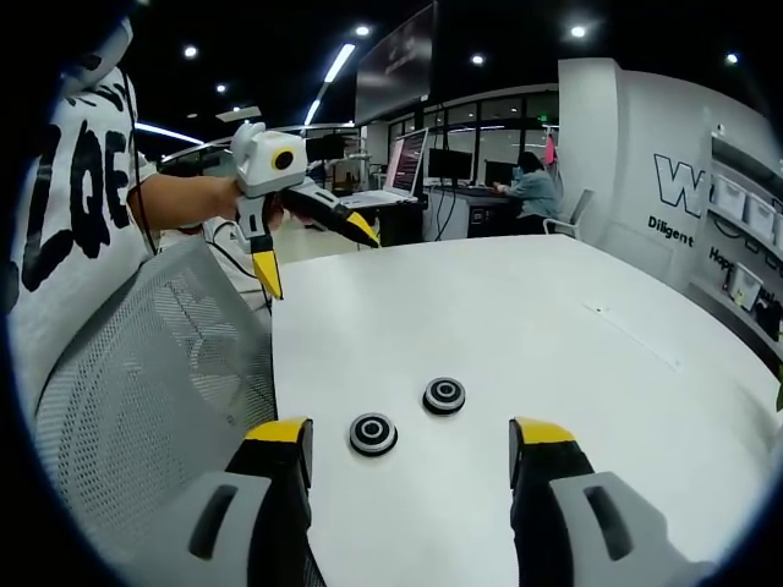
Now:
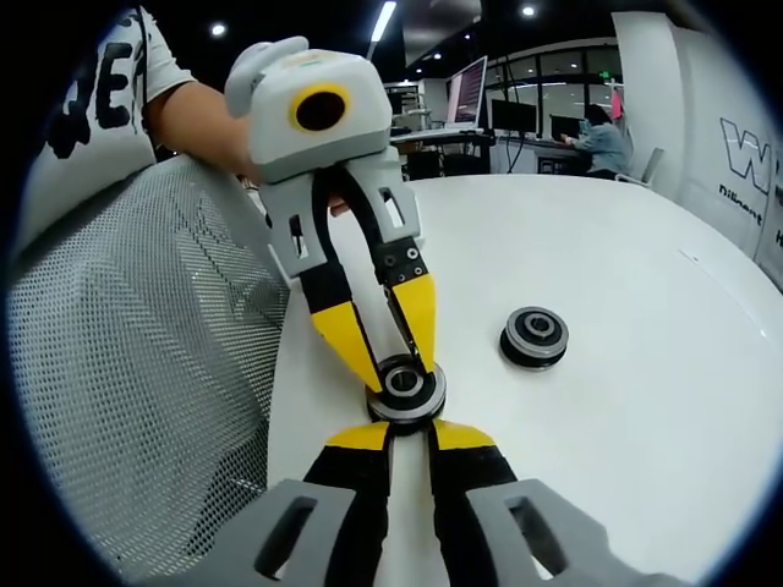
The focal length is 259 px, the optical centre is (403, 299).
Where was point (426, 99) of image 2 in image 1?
[367, 143]
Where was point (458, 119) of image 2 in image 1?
[396, 184]
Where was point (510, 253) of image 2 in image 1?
[431, 331]
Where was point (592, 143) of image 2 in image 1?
[523, 190]
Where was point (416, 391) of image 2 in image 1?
[378, 435]
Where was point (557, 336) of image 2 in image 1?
[457, 395]
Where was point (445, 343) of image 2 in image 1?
[389, 402]
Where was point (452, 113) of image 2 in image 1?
[391, 176]
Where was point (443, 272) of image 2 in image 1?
[383, 350]
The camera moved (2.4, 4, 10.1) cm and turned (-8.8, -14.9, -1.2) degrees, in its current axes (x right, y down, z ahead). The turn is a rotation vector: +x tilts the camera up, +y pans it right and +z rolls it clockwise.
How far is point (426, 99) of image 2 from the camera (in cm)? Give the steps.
Same point in image 1: (367, 143)
Lens distortion: too large to triangulate
Estimated depth ≈ 355.5 cm
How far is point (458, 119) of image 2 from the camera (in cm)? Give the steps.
Same point in image 1: (396, 184)
Lens distortion: too large to triangulate
Estimated depth ≈ 67.3 cm
